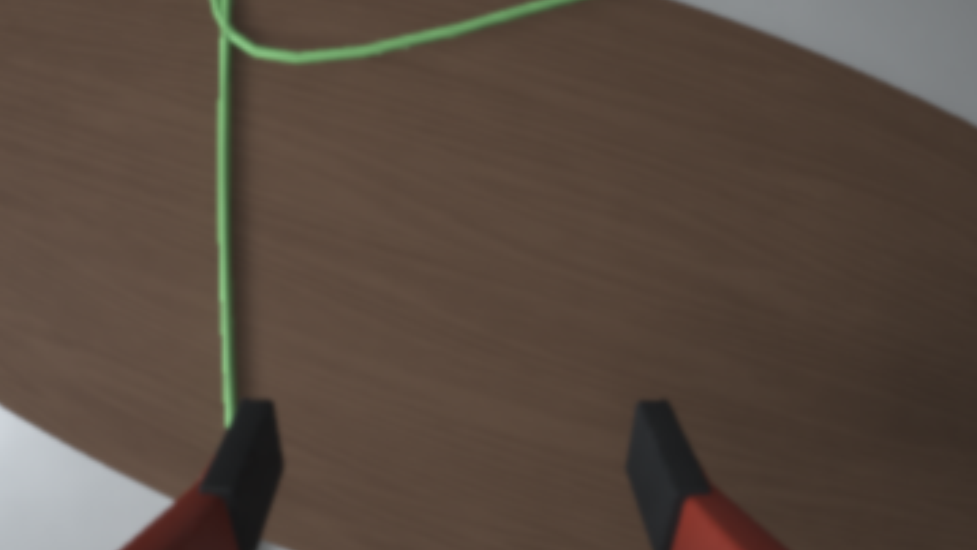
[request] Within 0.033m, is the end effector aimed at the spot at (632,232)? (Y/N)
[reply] N
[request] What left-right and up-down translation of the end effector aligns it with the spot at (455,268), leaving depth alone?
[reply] Translate 0.000m to the right and 0.004m up.
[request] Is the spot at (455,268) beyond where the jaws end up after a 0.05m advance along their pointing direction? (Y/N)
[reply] Y
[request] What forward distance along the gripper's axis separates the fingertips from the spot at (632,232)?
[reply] About 0.084m.
